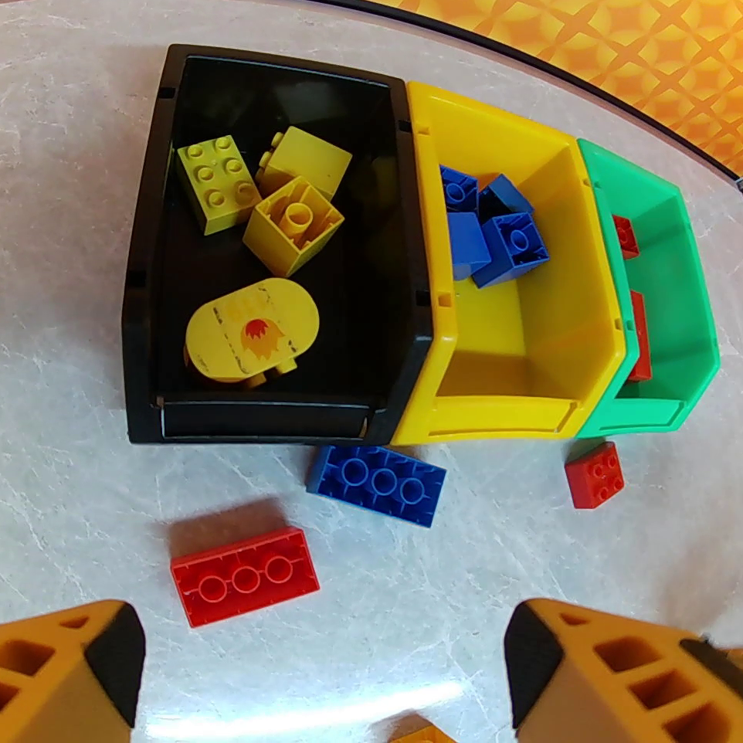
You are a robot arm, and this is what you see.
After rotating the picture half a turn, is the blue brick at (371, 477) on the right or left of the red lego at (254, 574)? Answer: Left.
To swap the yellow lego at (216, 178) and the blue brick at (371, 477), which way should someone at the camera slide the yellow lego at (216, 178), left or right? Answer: Right.
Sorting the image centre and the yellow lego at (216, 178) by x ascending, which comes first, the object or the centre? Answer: The object.
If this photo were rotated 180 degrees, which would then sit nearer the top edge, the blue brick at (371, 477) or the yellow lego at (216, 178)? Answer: The blue brick.
